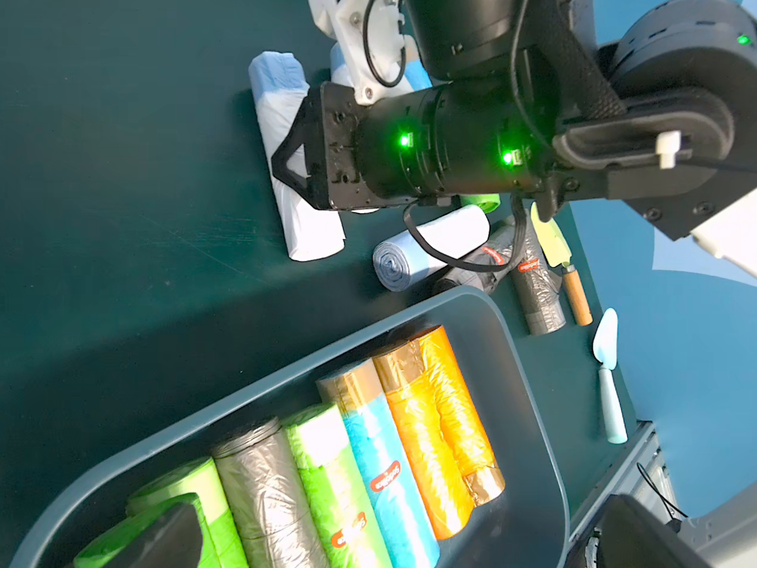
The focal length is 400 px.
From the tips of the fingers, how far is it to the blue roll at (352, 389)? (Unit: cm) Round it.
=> That's about 19 cm.
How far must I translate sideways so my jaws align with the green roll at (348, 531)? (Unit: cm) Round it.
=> 3 cm left or so.
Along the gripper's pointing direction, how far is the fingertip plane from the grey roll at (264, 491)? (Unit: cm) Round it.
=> The grey roll at (264, 491) is 9 cm ahead.
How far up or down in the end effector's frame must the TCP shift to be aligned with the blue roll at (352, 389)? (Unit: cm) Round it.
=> Shift 10 cm down.
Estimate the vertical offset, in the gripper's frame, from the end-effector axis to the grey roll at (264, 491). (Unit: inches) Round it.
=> Shift 4 in down.
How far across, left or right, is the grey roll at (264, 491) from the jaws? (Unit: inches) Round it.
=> 3 in left.
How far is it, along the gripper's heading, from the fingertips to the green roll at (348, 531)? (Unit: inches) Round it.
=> I'd say 4 in.
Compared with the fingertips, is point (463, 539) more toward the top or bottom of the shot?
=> Point (463, 539) is nearer the bottom of the shot than the fingertips.
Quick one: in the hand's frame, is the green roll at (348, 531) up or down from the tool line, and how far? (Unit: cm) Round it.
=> Go 15 cm down.
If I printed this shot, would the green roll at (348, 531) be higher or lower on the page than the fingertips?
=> In the shot, the green roll at (348, 531) appears lower than the fingertips.
